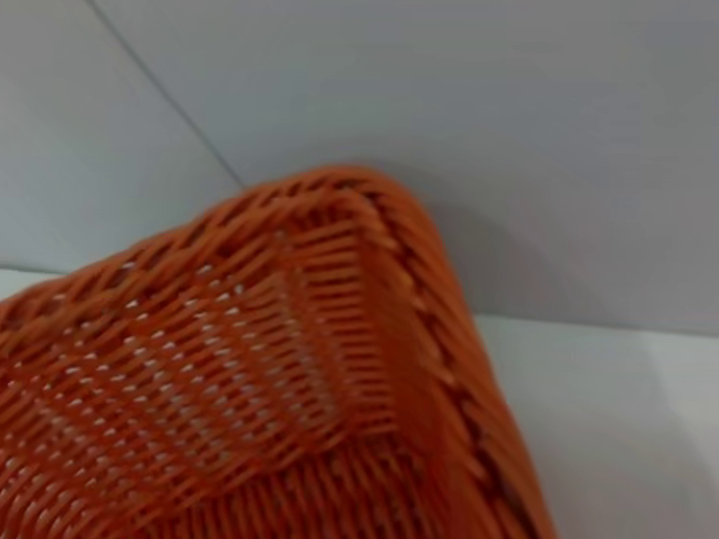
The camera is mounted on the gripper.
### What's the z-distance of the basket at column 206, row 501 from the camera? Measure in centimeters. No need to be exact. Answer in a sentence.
The basket at column 206, row 501 lies at roughly 33 cm from the camera.

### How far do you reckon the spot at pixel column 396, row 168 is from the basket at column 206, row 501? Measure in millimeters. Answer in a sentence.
The real-world distance between the spot at pixel column 396, row 168 and the basket at column 206, row 501 is approximately 136 mm.

